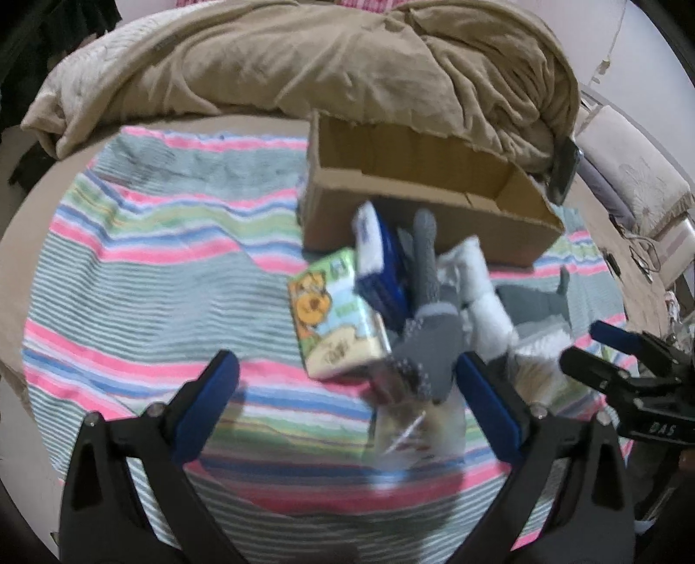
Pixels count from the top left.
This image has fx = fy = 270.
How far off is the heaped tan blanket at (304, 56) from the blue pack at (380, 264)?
40.1 centimeters.
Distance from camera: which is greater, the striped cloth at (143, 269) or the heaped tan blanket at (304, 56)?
The heaped tan blanket.
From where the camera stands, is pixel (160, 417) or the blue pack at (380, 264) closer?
Pixel (160, 417).
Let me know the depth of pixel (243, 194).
25.3 centimeters.
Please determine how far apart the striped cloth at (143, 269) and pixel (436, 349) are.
21.9 centimeters.
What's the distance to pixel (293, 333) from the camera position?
16.0 centimeters.
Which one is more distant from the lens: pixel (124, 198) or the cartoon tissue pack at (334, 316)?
Pixel (124, 198).
